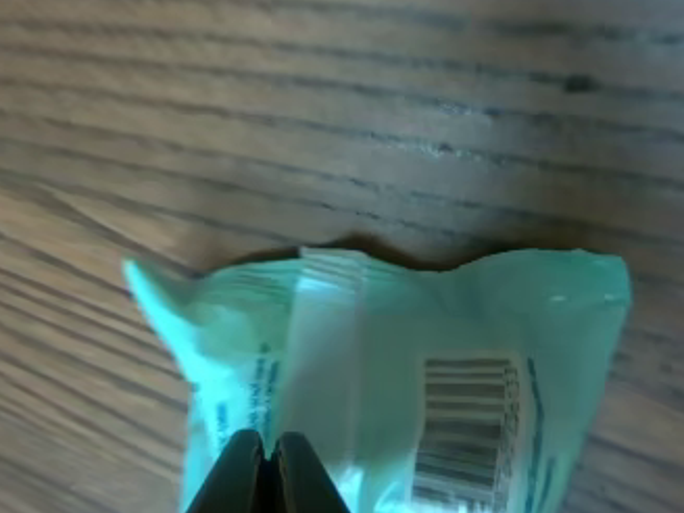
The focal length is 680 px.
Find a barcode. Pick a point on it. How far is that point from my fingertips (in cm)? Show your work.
Where the fingertips would meet: pixel (263, 468), depth ≈ 9.5 cm
Barcode: pixel (472, 391), depth ≈ 11.6 cm
Forward = object depth − fingertip depth = 11.6 − 9.5 = 2.1 cm
Right of the fingertips ≈ 3.6 cm
Down from the fingertips ≈ -0.6 cm
Total distance = √(forward² + right² + down²) = √(2.1² + 3.6² + (-0.6)²) = 4.2 cm
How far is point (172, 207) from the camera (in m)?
0.14
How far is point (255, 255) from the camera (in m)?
0.14
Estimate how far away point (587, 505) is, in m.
0.12
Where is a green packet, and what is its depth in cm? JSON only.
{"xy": [430, 370], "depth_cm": 11.7}
